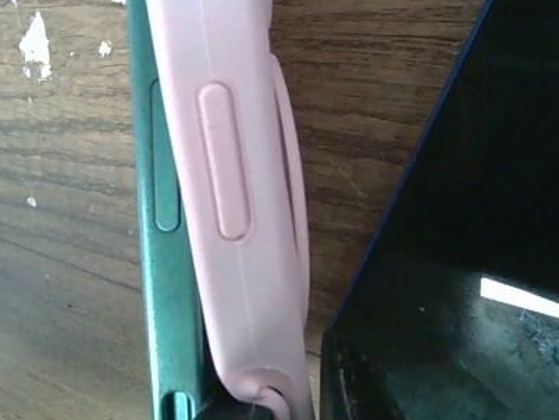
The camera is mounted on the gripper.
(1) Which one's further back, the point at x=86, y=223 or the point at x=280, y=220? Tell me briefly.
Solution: The point at x=86, y=223, by depth.
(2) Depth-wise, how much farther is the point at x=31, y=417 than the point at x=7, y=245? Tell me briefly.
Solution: Just about 1.6 in.
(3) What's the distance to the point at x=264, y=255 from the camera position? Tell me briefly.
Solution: Maybe 2.5 in.
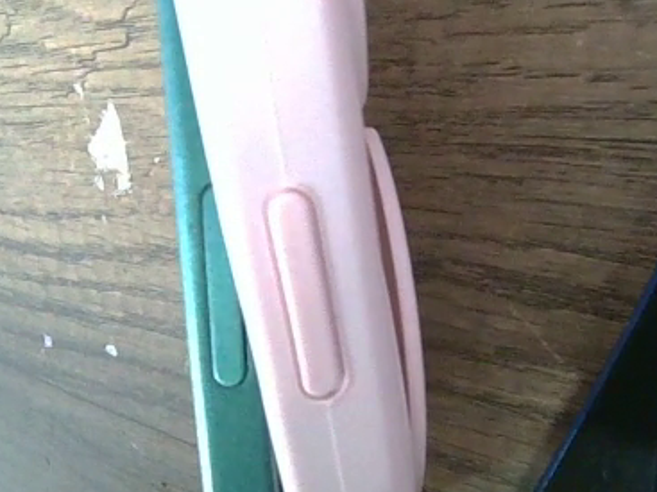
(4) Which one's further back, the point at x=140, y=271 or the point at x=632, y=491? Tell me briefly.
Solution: The point at x=140, y=271, by depth.
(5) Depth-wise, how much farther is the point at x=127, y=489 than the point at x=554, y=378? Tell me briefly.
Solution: Just about 4.1 in.
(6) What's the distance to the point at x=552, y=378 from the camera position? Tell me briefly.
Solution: Maybe 4.4 in.
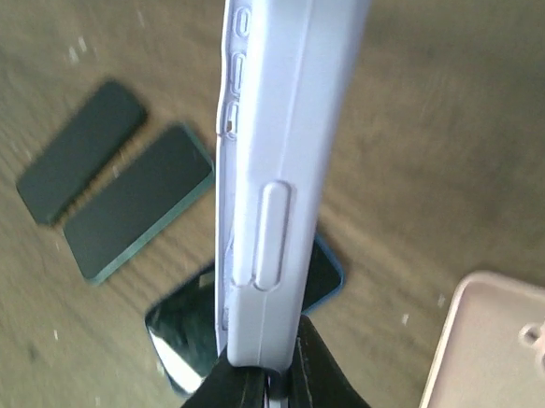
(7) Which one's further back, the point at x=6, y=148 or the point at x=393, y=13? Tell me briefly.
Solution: The point at x=6, y=148, by depth.
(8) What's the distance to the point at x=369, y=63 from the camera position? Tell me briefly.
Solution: Maybe 11.1 in.
